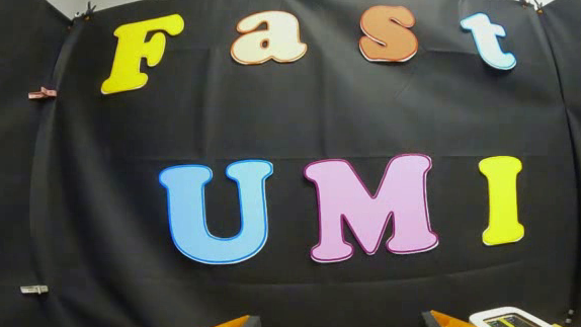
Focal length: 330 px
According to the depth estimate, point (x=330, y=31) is 941 millimeters from the camera.
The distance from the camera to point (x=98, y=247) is 838 millimeters.
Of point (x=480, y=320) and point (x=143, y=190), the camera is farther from point (x=143, y=190).
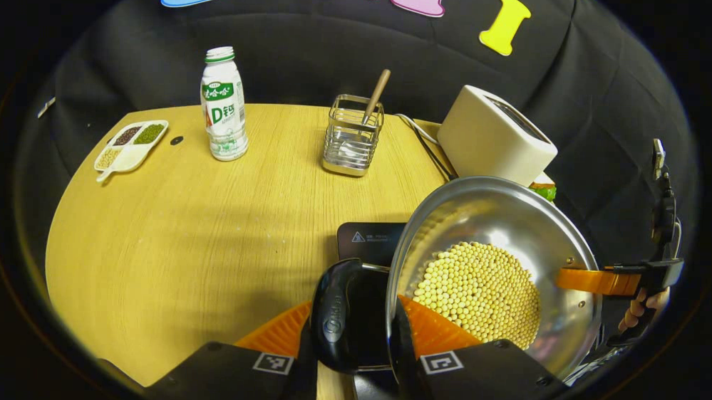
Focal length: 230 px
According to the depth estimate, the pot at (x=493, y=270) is 212 millimeters from the camera.
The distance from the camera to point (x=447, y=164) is 425 millimeters.
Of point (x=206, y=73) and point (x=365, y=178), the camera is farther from point (x=365, y=178).
